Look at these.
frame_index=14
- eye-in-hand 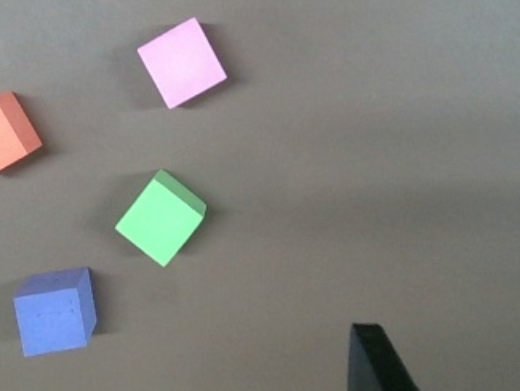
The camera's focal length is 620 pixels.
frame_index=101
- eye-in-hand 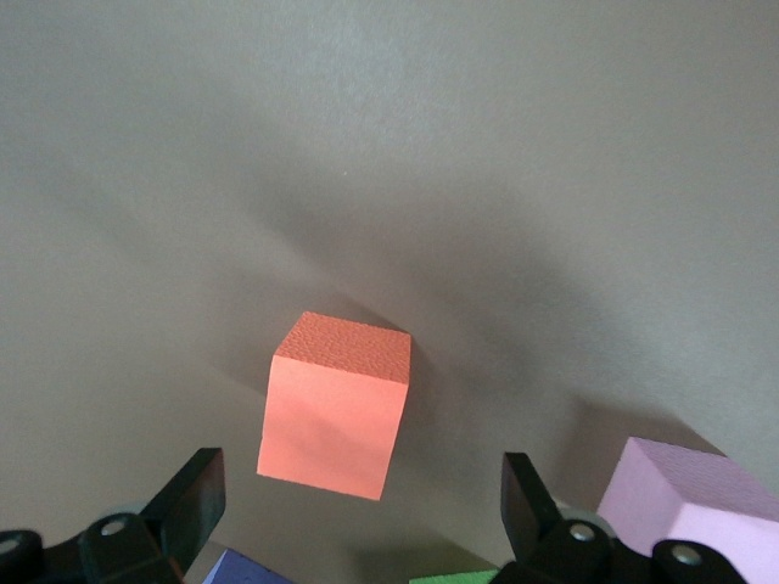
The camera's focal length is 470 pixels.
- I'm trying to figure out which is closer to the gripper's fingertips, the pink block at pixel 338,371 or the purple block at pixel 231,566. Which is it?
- The pink block.
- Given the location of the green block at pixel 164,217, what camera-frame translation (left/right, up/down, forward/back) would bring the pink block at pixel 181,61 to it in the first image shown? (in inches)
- Left: 0.7 inches; down: 5.6 inches; forward: 0.7 inches.
